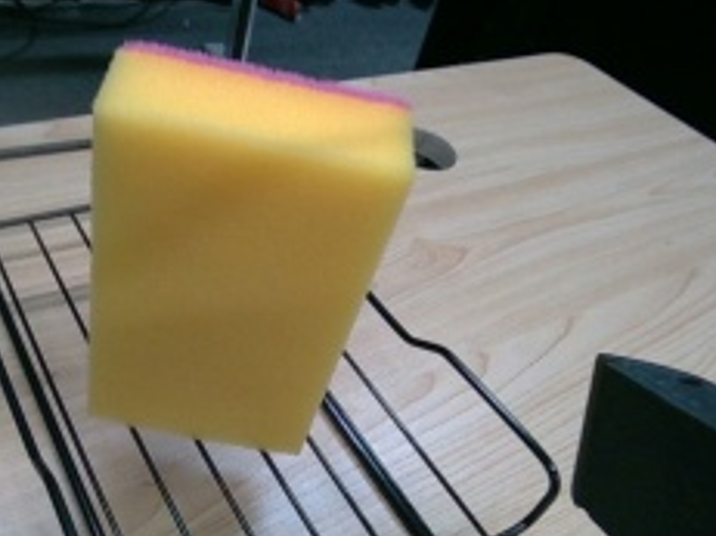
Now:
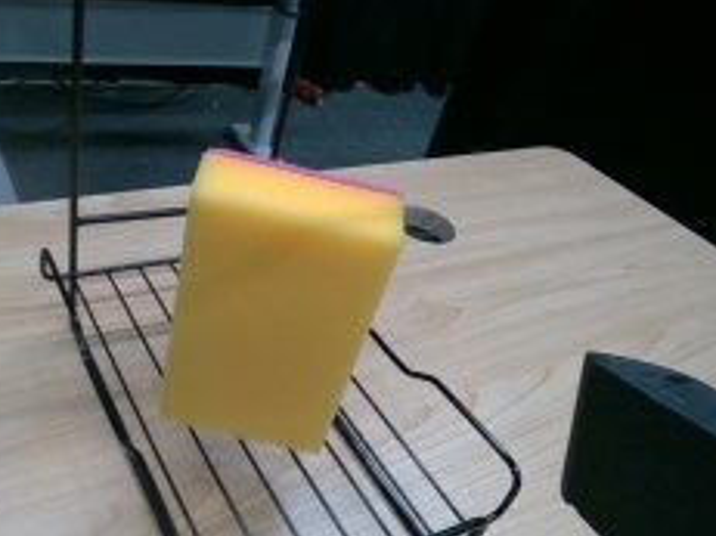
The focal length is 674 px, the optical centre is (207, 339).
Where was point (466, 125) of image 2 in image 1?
[456, 37]
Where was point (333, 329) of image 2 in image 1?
[314, 302]
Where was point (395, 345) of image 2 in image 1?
[389, 299]
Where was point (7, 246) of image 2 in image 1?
out of view
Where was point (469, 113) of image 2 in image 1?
[459, 23]
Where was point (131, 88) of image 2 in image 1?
[95, 7]
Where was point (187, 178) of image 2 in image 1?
hidden
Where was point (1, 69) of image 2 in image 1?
out of view
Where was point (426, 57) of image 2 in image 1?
out of view
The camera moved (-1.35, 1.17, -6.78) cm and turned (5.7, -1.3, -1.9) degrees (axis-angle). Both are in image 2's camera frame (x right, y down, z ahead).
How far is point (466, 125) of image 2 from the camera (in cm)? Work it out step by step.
In image 1: (456, 37)
Lens distortion: small
Without the rotation = (456, 37) rotated by (-5.7, 1.3, 1.9) degrees = (472, 120)
Shift in x = 472 - 466 = 6 px, too small to triangulate
Depth ≈ 142.8 cm
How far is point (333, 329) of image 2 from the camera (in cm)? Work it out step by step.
In image 1: (314, 302)
Lens distortion: small
Without the rotation = (314, 302) rotated by (-5.7, 1.3, 1.9) degrees = (330, 373)
Shift in y = 373 - 329 = 44 px
Pixels from centre = 373 - 339 = 34 px
Depth = (focal length * move down - pixels from centre * move ahead) / shift = (674 * 1.17 - 34 * (-6.78)) / 44 = (788.58 - (-230.52)) / 44 = 1019.1 / 44 = 23.2 cm
